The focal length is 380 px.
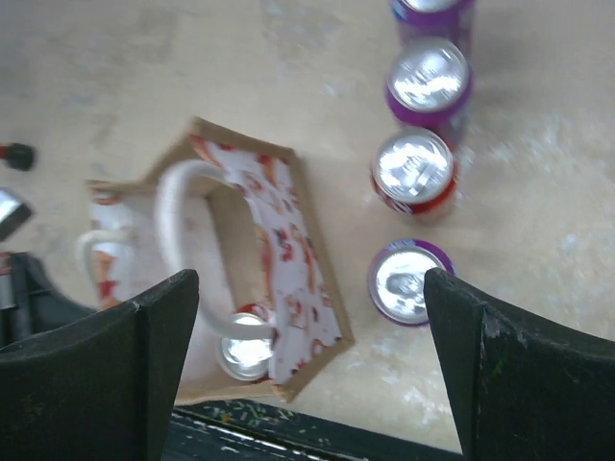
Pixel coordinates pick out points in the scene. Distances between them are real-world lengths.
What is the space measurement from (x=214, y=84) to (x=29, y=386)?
1.541 ft

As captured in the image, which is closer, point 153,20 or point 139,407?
point 139,407

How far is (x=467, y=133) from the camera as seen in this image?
36.7 cm

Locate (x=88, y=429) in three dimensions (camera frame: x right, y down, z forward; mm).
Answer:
(-46, 40, 77)

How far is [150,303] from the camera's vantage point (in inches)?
4.16

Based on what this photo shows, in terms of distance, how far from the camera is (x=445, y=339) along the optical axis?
12.6 centimetres

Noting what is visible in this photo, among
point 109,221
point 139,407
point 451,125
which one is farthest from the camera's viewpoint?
point 109,221

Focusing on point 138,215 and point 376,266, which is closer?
point 376,266

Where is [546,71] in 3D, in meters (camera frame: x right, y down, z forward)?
(0.217, -0.153, 0.348)

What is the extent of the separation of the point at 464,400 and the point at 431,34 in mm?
280

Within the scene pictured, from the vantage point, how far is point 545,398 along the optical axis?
0.072 m

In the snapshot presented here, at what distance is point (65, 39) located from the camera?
1.866 feet

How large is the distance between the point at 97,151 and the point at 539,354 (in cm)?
59.4

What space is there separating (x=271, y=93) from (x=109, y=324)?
40.1cm

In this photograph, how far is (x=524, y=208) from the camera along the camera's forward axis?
34.7 cm

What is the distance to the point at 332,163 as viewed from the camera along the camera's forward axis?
41.2cm

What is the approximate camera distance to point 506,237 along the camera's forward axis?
350 mm

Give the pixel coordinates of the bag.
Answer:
[289, 241]
